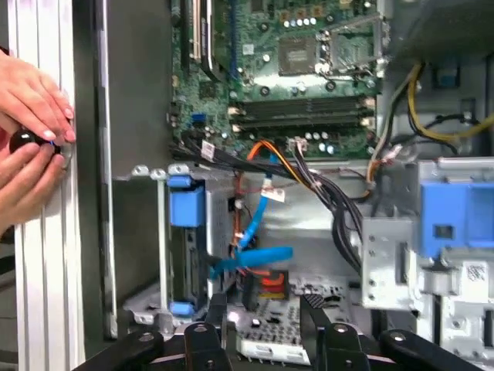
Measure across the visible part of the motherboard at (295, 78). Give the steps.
Real size ≈ 24.9 cm
Endpoints: (173, 76), (379, 81)
Apparent size = sqrt((379 - 173)^2 + (81 - 76)^2) = 206 px
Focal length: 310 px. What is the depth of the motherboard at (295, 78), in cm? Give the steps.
Depth = focal length * real size / apparent size = 310 * 24.9 / 206 = 37.5 cm
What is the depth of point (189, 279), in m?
0.25
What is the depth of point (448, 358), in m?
0.09
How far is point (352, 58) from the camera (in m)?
0.34
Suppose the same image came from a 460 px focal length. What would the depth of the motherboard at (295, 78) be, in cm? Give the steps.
Depth = focal length * real size / apparent size = 460 * 24.9 / 206 = 55.6 cm
